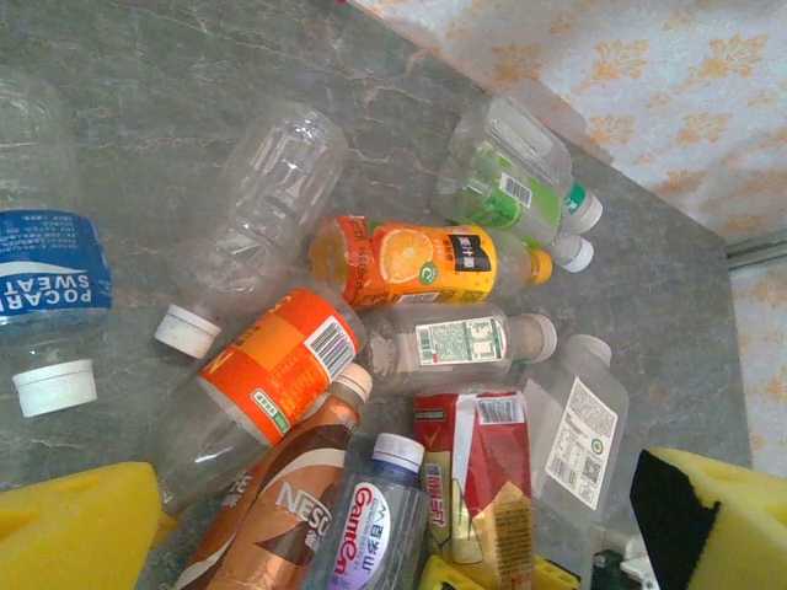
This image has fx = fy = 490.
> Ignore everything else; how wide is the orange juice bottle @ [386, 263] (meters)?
0.051 m
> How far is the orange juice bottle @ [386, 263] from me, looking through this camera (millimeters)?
311 mm
